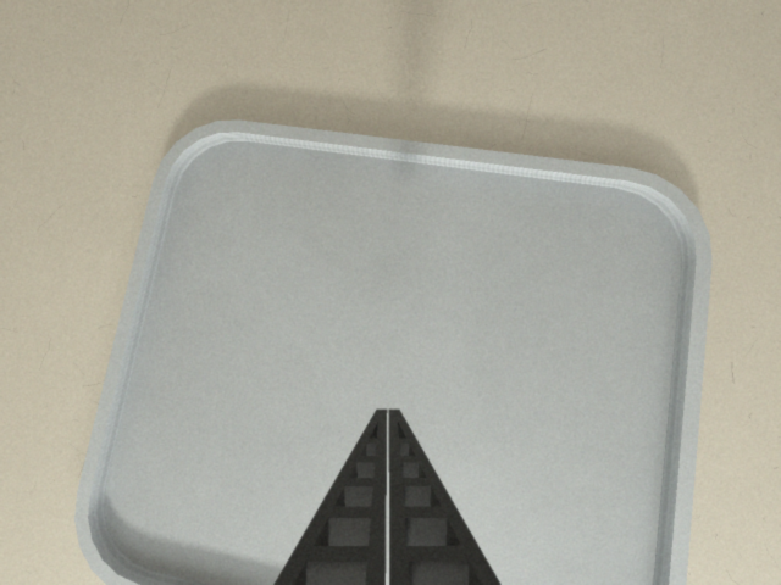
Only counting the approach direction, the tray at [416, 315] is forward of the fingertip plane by 59 millimeters.
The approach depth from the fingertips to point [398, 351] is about 56 millimeters.
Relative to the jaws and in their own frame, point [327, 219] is 36 millimeters left, 86 millimeters up and 73 millimeters forward.
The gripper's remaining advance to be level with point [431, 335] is 56 millimeters.
